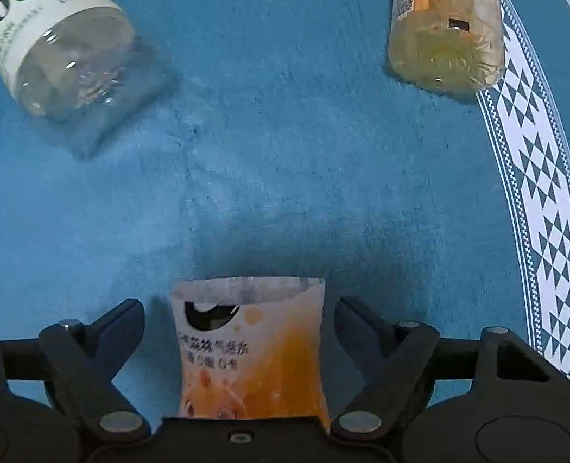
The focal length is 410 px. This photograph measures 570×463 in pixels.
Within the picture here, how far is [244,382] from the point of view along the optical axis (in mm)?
123

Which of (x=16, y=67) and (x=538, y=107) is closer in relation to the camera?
(x=16, y=67)

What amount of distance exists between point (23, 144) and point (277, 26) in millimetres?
151

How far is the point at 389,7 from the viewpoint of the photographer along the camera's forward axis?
0.21m

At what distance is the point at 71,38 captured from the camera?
132mm

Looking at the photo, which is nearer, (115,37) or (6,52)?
(6,52)

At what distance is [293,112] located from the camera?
0.20m

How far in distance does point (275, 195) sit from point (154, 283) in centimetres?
7.1

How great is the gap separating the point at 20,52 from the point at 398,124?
0.18 meters

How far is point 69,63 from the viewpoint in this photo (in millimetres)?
141

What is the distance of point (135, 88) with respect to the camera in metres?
0.18

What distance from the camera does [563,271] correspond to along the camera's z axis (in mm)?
211

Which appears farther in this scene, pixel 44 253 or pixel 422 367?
pixel 44 253

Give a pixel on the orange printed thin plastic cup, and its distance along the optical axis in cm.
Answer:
[249,348], 12.4 cm

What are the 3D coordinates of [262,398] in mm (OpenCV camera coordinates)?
(-6, 54, 124)

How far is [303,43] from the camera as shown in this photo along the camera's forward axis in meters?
0.20

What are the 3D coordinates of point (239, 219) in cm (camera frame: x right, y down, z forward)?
(-2.2, -0.6, 19.0)

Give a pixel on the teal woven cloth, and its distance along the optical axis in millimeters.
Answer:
(304, 141), 196 millimeters

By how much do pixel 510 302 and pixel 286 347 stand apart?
5.98 inches
